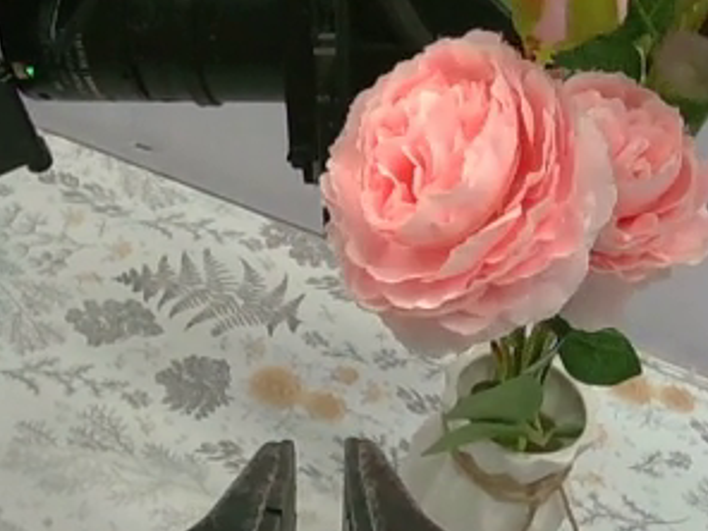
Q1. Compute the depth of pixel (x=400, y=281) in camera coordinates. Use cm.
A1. I'd estimate 21.7 centimetres.

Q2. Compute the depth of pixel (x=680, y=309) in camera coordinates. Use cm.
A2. I'd estimate 78.2 centimetres.

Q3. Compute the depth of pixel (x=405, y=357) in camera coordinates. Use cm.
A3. I'd estimate 75.4 centimetres.

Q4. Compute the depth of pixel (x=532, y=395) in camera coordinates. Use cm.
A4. I'd estimate 37.2 centimetres.

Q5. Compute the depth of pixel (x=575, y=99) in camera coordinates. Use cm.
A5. I'd estimate 22.9 centimetres.

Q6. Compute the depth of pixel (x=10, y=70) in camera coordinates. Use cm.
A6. I'd estimate 31.5 centimetres.

